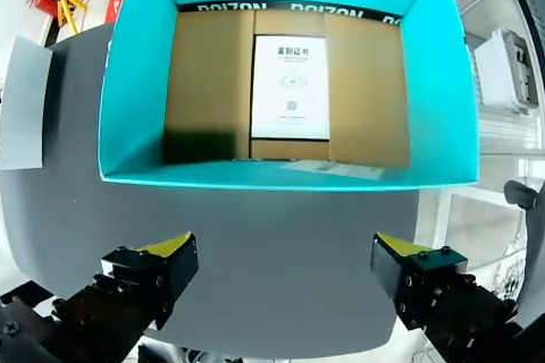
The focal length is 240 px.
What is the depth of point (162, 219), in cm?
34.7
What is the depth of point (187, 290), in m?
0.348
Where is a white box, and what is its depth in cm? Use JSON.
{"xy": [291, 107], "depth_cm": 34.6}
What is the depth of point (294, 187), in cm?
19.2
